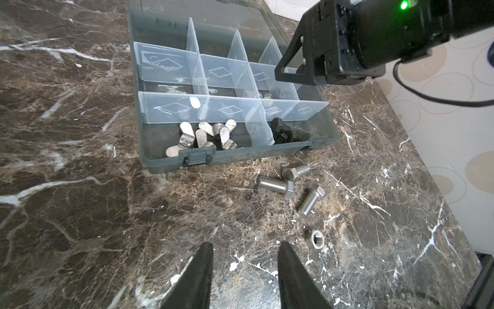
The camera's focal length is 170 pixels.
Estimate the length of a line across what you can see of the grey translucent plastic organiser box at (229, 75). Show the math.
True size: about 13.6 cm
Edges: (220, 122), (239, 33)
Size in pixels = sqrt((239 - 220)^2 + (122 - 33)^2) = 91 px
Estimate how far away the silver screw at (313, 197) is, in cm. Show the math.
True size: about 5.0 cm
Edges: (305, 216), (319, 185)
Size in pixels = sqrt((319 - 305)^2 + (216 - 185)^2) = 34 px
Depth = focal length * true size / size in pixels = 170 * 5.0 / 34 = 25.0 cm
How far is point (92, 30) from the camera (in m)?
0.241
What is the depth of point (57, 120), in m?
0.186
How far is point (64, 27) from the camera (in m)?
0.226
